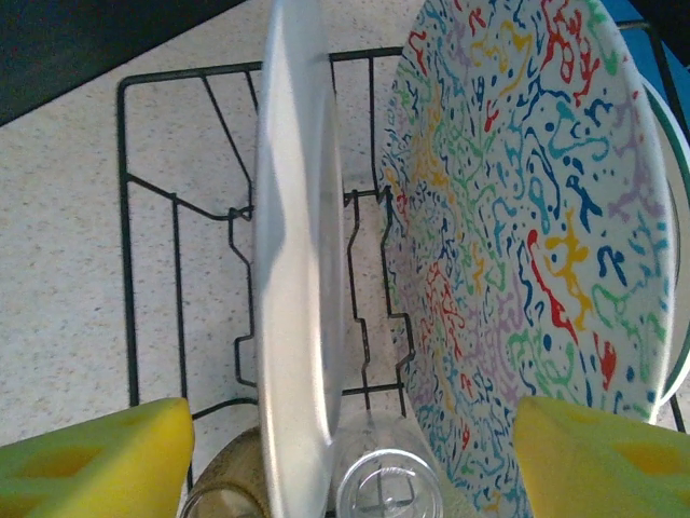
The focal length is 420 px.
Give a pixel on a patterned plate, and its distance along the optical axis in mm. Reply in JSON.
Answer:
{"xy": [518, 216], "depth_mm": 162}

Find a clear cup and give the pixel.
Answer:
(383,486)

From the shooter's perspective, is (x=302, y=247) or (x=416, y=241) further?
(x=416, y=241)

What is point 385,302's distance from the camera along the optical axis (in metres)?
0.336

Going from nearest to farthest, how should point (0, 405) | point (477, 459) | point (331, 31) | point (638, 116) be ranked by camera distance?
point (638, 116) < point (477, 459) < point (0, 405) < point (331, 31)

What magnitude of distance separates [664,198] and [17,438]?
1.352 feet

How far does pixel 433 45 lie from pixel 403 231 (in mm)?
124

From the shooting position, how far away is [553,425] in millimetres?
75

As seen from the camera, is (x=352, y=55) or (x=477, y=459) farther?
(x=352, y=55)

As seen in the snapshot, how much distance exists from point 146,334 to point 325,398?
236 mm

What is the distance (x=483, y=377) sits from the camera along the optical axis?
20.1 cm

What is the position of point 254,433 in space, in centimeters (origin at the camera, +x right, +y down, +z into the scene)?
(-5.9, 11.0, 27.3)

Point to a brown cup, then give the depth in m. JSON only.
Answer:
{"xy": [226, 475], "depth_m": 0.223}

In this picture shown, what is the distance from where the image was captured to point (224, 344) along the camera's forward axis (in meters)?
0.329

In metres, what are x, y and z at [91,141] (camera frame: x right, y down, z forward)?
(-0.219, -0.104, 0.358)

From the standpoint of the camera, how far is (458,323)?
0.224 metres

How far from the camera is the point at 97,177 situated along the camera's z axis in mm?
352

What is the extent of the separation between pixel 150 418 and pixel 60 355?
12.18 inches

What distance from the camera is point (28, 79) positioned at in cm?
33.6

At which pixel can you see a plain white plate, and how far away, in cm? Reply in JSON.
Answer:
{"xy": [297, 270], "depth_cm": 10.8}

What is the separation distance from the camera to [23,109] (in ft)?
1.167

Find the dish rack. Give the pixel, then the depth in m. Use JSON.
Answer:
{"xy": [123, 216], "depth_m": 0.229}
